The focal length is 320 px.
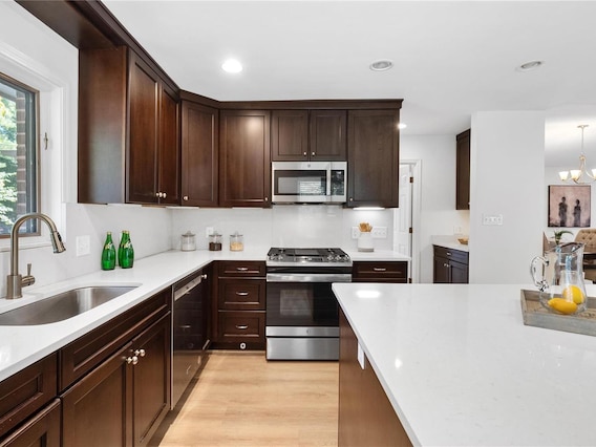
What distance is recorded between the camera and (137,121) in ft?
7.01

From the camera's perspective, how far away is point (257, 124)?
3146 millimetres

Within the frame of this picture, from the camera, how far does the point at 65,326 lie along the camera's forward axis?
1.13 meters

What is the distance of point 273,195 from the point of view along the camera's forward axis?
3144mm

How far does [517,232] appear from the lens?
3.28 metres

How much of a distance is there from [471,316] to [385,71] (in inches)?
77.0

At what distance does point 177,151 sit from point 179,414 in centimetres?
204

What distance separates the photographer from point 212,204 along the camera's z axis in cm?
311

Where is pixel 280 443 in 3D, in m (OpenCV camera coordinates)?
(-0.10, 1.25, 1.83)

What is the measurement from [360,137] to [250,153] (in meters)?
1.09

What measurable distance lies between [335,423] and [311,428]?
0.53ft

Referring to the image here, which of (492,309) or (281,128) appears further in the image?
(281,128)

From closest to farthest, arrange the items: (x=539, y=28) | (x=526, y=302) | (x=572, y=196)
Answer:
(x=526, y=302)
(x=539, y=28)
(x=572, y=196)

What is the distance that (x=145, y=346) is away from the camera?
1.62 m

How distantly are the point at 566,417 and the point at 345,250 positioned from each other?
289 centimetres

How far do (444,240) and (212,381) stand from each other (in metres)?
3.35

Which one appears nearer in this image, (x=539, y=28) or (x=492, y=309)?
(x=492, y=309)

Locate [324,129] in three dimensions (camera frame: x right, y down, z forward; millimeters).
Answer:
(261, -915, 3116)

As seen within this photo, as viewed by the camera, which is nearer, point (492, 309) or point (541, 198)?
point (492, 309)

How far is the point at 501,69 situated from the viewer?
2401 mm

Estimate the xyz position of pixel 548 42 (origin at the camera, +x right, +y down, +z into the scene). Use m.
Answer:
(1.59, -1.15, 2.02)

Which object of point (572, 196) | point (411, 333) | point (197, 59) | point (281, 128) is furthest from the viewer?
point (572, 196)

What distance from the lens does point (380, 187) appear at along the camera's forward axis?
3.14 m
